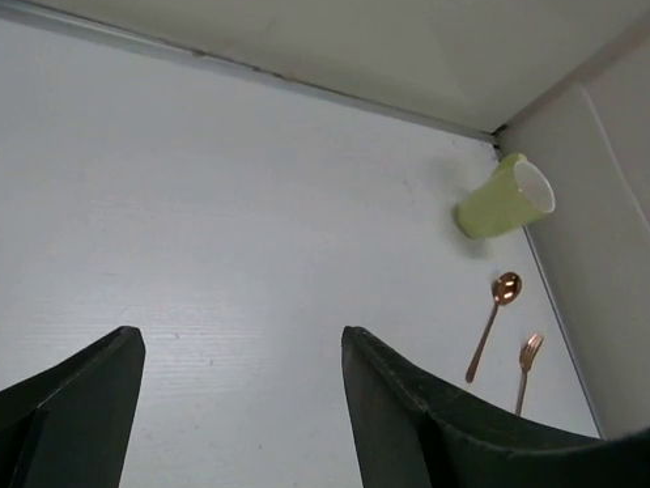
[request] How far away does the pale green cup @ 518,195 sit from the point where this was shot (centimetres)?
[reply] 67.1 cm
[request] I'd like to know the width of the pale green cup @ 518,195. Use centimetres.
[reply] 7.6 cm
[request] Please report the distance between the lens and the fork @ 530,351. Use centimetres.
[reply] 73.1 cm
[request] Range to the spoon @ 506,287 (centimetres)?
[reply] 74.5 cm
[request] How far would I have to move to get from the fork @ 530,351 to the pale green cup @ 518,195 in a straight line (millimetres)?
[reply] 227 mm
